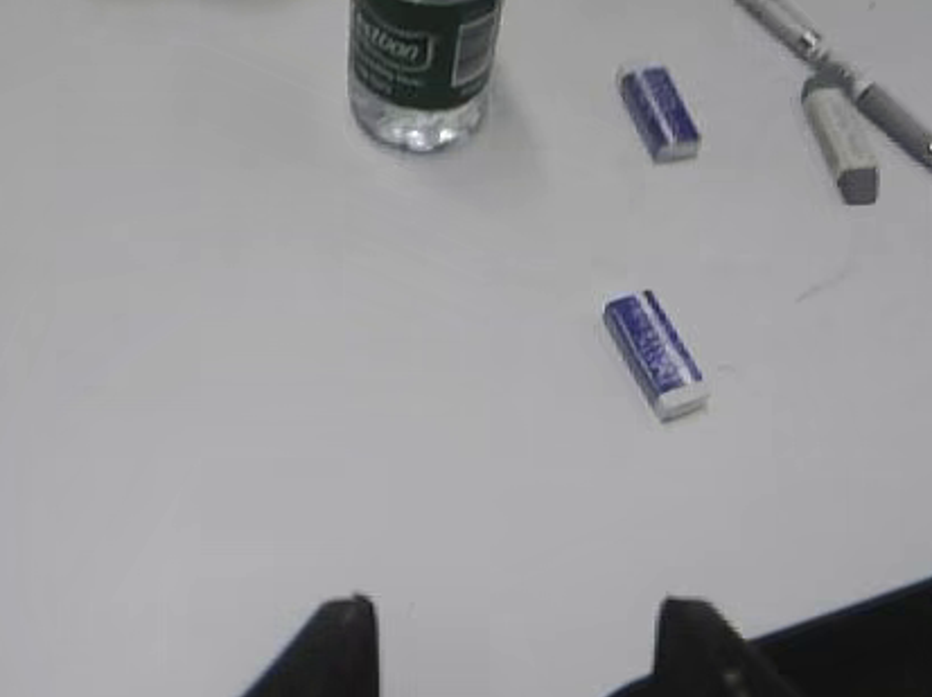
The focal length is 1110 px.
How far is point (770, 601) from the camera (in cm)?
37.8
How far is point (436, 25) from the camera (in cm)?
40.5
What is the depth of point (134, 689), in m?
0.334
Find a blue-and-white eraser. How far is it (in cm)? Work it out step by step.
Location: (673, 382)
Opposite edges: (621, 297), (690, 411)
Span in pixels = sqrt((690 - 621)^2 + (411 - 297)^2) = 133 px
Actual span ≈ 5.1 cm
Depth = focal length * actual span / span in pixels = 1110 * 5.1 / 133 = 42.6 cm
